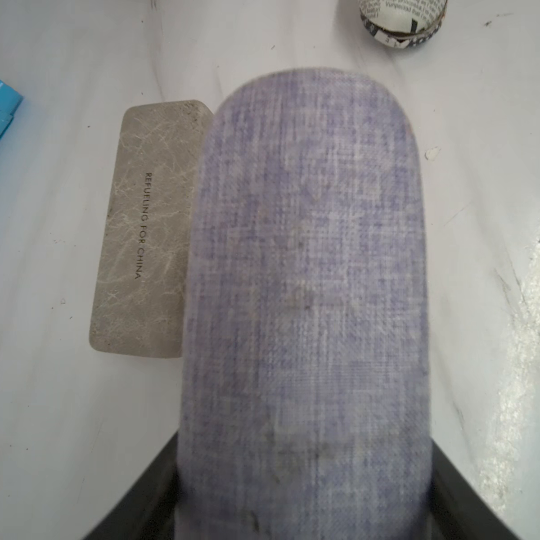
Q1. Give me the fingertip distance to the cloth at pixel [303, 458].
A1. 34 mm

